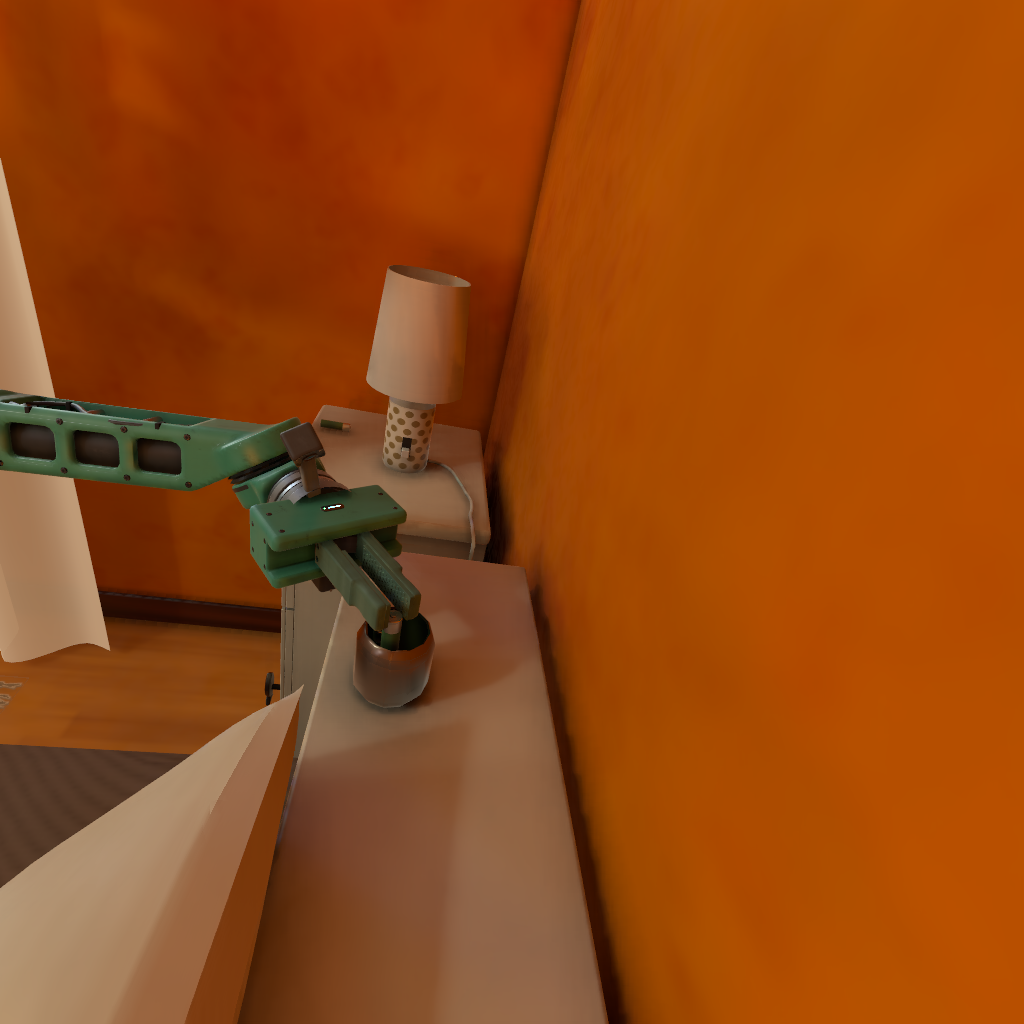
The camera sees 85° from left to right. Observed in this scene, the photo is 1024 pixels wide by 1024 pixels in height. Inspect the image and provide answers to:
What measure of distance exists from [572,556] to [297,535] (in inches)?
9.49

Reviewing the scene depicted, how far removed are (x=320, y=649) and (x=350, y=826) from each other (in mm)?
588

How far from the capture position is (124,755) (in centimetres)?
57.9

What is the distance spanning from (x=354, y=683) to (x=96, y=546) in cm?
122.6

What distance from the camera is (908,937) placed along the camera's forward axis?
15.8 centimetres

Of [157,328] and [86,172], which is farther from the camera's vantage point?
[157,328]

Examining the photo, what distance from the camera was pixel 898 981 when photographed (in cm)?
15.9

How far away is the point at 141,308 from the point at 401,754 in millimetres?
1060

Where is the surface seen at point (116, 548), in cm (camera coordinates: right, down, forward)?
(-93.7, 8.6, 130.8)

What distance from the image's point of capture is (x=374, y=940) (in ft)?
0.98

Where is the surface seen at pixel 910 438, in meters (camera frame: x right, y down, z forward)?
(0.130, -0.024, 0.180)

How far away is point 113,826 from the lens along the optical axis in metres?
0.27

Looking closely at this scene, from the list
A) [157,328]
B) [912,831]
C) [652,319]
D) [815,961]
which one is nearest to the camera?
[912,831]

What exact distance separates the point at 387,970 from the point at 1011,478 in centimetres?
34.8

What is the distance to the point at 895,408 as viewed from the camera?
18.8 centimetres

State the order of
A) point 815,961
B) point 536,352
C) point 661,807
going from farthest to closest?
point 536,352 > point 661,807 > point 815,961

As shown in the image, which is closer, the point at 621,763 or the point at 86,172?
the point at 621,763

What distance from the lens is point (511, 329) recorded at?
112.0 centimetres

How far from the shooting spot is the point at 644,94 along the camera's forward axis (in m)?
0.50

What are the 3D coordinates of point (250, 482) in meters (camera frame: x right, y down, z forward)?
(-0.229, -0.026, 0.483)

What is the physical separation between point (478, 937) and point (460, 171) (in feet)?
3.54

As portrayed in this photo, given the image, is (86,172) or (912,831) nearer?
(912,831)

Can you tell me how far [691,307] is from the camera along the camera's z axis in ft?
1.14
